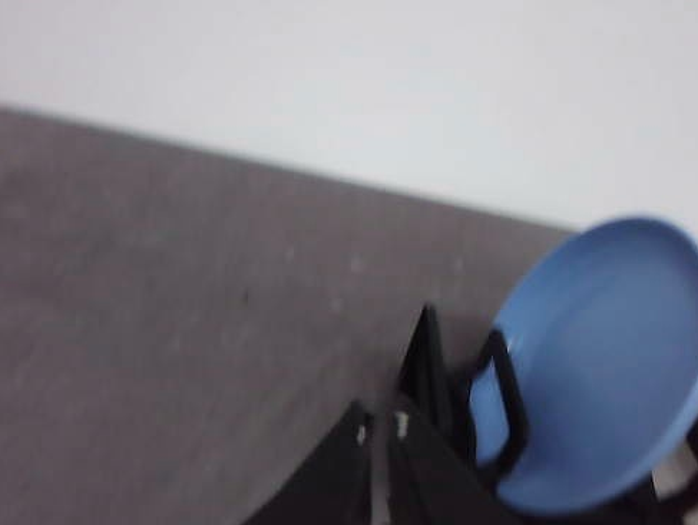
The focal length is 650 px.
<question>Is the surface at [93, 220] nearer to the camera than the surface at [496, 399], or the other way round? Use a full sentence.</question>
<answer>When the surface at [496, 399] and the surface at [93, 220] are compared by distance to the camera, the closer is the surface at [496, 399].</answer>
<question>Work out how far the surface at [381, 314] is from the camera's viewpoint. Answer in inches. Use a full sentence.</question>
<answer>The z-distance from the camera to the surface at [381, 314] is 22.6 inches.</answer>
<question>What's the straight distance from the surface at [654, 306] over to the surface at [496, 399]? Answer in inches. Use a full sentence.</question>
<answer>The vector from the surface at [654, 306] to the surface at [496, 399] has a length of 5.0 inches.</answer>
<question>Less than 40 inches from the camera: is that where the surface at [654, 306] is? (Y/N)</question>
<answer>Y</answer>
